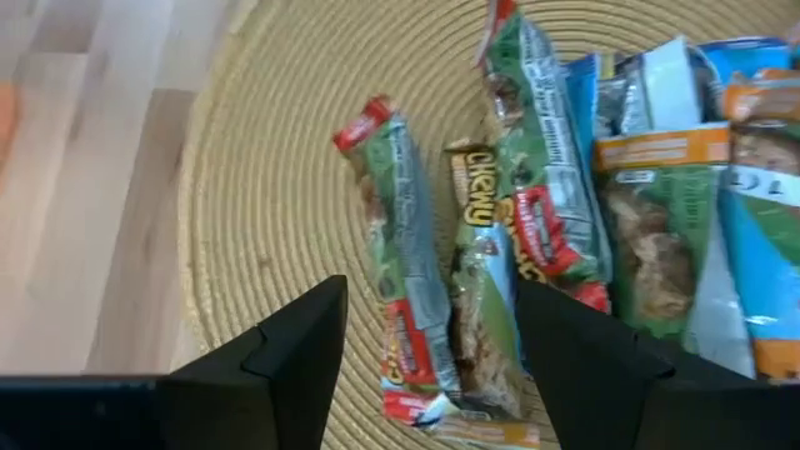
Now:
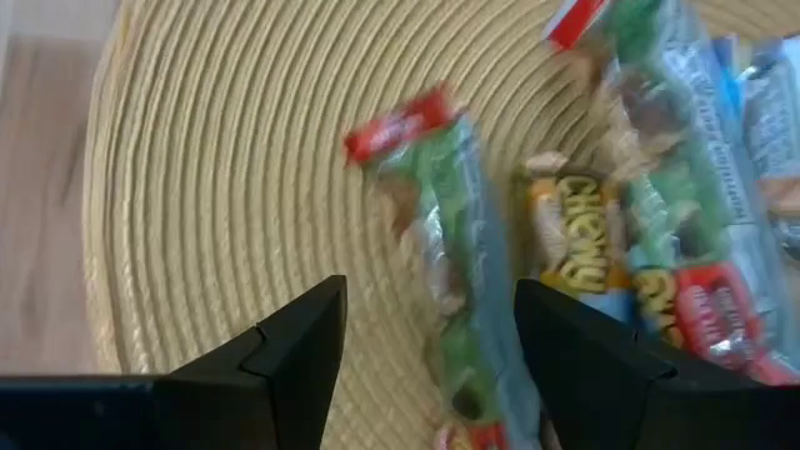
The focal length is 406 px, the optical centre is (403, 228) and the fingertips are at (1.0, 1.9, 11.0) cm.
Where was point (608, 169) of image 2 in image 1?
[491, 142]
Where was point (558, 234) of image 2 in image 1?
[465, 189]
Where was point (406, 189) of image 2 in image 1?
[362, 160]
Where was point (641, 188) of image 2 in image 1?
[501, 149]
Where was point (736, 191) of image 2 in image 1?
[558, 146]
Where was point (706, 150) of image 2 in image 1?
[538, 121]
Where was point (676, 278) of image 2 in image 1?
[514, 200]
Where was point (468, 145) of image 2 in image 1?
[397, 132]
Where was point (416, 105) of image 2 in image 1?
[372, 108]
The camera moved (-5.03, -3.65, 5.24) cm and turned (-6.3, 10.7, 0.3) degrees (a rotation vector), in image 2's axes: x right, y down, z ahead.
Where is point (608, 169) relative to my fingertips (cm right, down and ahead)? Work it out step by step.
In image 1: (491, 142)
Lens distortion: small
Corrected for the turn = (491, 142) rotated by (6.3, -10.7, -0.3) degrees = (415, 96)
Shift in x = 415 - 608 = -193 px
Pixels from centre = 415 - 403 = 12 px
Depth = (focal length * move right - pixels from centre * move ahead) / shift = (406 * (-5.03) - 12 * 5.24) / (-193) = (-2042.18 - 62.88) / (-193) = -2105.06 / (-193) = 10.9 cm
Right of the camera = (x - centre x) * depth / focal length = (608 - 403) * 10.9 / 406 = 5.5 cm
Down from the camera = (y - centre y) * depth / focal length = (169 - 228) * 10.9 / 406 = -1.6 cm
Offset = (right, down, depth) - fingertips = (5.5, -1.6, 10.9) - (1.0, 1.9, 11.0) = (4.5, -3.5, -0.1) cm
Between the fingers? no
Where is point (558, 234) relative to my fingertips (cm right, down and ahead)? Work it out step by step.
In image 1: (465, 189)
Lens distortion: small
Corrected for the turn = (465, 189) rotated by (6.3, -10.7, -0.3) degrees = (389, 144)
Shift in x = 389 - 558 = -169 px
Pixels from centre = 389 - 403 = -14 px
Depth = (focal length * move right - pixels from centre * move ahead) / shift = (406 * (-5.03) - (-14) * 5.24) / (-169) = (-2042.18 - (-73.36)) / (-169) = -1968.82 / (-169) = 11.6 cm
Right of the camera = (x - centre x) * depth / focal length = (558 - 403) * 11.6 / 406 = 4.4 cm
Down from the camera = (y - centre y) * depth / focal length = (234 - 228) * 11.6 / 406 = 0.2 cm
Offset = (right, down, depth) - fingertips = (4.4, 0.2, 11.6) - (1.0, 1.9, 11.0) = (3.4, -1.7, 0.6) cm
Between the fingers? maybe
